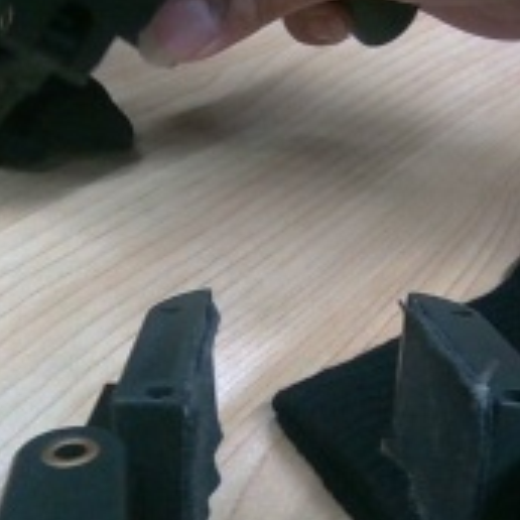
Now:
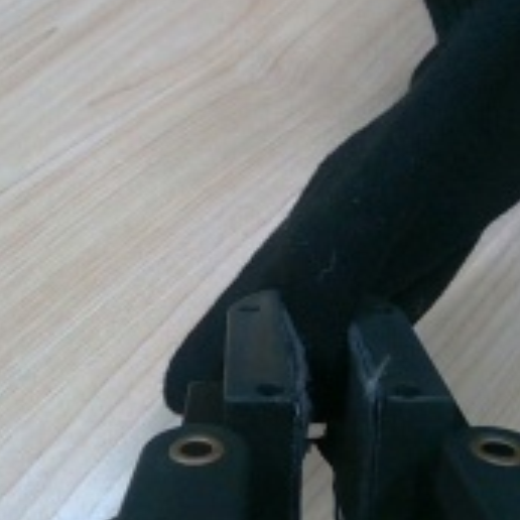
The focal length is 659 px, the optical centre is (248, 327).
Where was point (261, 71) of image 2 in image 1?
hidden
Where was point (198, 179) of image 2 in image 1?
hidden
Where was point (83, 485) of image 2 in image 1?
out of view
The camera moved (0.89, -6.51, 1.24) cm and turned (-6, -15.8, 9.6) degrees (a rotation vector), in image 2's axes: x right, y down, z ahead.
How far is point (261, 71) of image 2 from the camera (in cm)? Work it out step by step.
Match in image 1: hidden, so can't triangulate
Depth ~ 25.3 cm
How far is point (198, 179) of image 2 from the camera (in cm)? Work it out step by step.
Match in image 1: hidden, so can't triangulate
Depth ~ 22.6 cm
